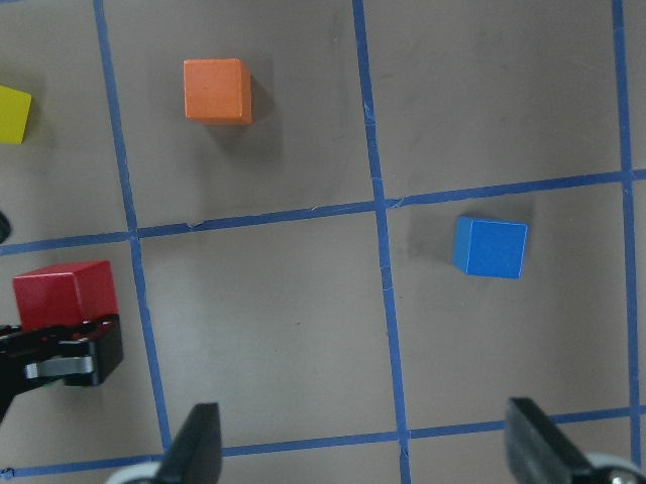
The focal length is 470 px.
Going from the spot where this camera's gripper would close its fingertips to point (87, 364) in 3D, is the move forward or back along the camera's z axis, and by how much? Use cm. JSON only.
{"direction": "forward", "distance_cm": 13.6}

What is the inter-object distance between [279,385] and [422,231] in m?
0.213

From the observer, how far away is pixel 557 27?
43.2cm

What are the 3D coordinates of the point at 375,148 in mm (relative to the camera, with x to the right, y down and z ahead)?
(49, -89, 450)

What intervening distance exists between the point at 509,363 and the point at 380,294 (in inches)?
5.83

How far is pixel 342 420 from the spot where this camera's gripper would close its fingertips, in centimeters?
34.8

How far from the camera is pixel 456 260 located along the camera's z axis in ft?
1.468

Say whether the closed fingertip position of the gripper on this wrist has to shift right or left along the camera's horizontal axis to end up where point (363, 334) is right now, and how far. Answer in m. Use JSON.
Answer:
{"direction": "right", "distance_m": 0.027}

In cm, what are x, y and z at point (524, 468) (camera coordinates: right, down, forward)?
(5.6, 6.4, 13.1)

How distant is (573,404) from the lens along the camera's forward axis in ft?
1.560

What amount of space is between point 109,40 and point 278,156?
19.3 cm

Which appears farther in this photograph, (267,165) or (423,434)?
(423,434)

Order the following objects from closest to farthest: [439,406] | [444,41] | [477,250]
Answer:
[477,250] → [444,41] → [439,406]

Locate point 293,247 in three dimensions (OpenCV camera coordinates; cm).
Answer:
(-3.1, 0.5, 46.3)

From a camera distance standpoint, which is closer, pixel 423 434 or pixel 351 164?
pixel 351 164

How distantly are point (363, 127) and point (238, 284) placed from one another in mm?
197

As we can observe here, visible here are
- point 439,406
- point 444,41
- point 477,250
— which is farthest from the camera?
point 439,406

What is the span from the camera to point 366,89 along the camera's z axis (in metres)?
0.443

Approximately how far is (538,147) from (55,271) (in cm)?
42.6

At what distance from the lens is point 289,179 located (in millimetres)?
455

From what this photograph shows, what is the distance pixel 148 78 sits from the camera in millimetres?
447

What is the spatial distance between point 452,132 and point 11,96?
0.407 metres

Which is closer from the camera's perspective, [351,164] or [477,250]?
[477,250]

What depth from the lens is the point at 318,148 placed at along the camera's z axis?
45.1 centimetres

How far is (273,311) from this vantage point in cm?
47.2

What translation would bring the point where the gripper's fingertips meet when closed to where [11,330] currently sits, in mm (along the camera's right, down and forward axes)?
(-219, 1, 149)

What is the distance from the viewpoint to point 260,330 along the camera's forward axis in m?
0.474
